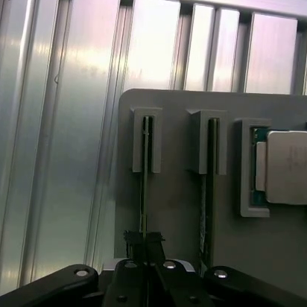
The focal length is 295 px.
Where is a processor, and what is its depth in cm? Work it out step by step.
Location: (297, 168)
Edges: (294, 204), (296, 131)
Size in pixels = √((296 − 294)² + (204 − 131)²) = 73 px
True size ≈ 4.3 cm
Depth = focal length × true size ÷ size in pixels = 295 × 4.3 ÷ 73 = 17.4 cm
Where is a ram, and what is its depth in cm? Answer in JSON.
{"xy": [145, 173], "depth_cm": 16.3}
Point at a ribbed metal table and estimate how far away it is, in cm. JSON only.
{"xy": [2, 135], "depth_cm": 18.6}
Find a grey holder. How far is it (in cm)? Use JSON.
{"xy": [177, 207], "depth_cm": 18.2}
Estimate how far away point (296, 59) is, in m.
0.20
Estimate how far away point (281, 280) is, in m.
0.18
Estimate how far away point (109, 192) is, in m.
0.19
